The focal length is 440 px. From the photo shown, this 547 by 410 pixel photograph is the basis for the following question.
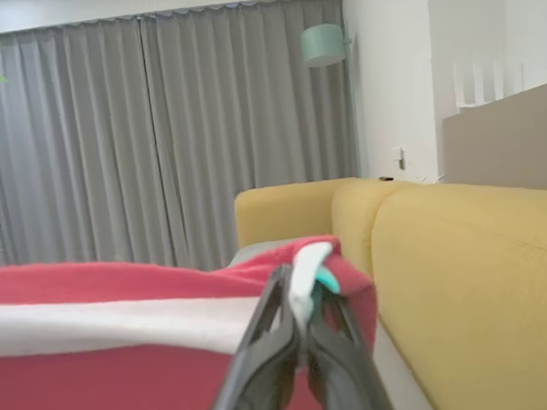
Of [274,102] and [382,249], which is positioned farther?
[274,102]

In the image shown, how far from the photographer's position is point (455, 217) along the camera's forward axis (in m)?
0.779

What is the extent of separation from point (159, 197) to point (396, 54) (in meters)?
2.258

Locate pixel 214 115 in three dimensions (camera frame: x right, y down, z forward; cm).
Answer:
(-46.7, -71.0, 359.9)

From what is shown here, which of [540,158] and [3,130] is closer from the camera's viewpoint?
[540,158]

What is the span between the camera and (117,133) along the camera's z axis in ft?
11.850

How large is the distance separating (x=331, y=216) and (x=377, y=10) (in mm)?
1144

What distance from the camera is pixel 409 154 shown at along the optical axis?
6.498 feet

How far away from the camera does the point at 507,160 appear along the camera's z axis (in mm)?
1135

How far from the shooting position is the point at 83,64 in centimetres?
359.4

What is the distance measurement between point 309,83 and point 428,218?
9.390 ft

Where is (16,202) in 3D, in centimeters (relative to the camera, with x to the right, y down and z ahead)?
(-207.2, -1.1, 364.0)

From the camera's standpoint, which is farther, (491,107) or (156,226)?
(156,226)

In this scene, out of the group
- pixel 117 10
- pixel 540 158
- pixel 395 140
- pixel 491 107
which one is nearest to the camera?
pixel 540 158

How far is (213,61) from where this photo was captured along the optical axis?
3.587 meters

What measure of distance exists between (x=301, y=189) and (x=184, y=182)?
1255 mm

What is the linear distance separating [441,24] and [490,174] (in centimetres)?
65.3

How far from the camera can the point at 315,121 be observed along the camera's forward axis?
11.764 feet

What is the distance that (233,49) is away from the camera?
358.2 cm

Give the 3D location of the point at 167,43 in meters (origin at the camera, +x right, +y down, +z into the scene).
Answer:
(-0.824, -1.256, 3.587)

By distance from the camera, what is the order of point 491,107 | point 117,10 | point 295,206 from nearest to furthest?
point 491,107 < point 295,206 < point 117,10

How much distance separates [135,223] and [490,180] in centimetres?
296.8

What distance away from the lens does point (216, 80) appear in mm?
3590
